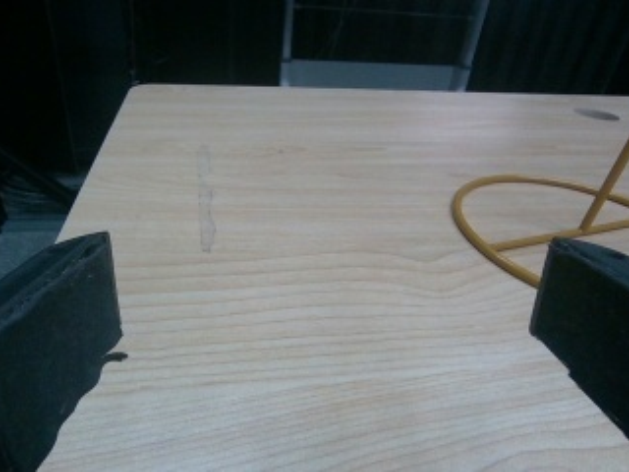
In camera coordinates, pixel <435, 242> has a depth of 260 mm.
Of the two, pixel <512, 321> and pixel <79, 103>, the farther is pixel <79, 103>.
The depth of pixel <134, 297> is 194 mm.
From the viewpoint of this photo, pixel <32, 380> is 59 mm away.
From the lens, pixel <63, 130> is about 1295 mm away.
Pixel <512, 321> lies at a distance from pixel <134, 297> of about 178 mm.
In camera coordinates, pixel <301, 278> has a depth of 220 mm.
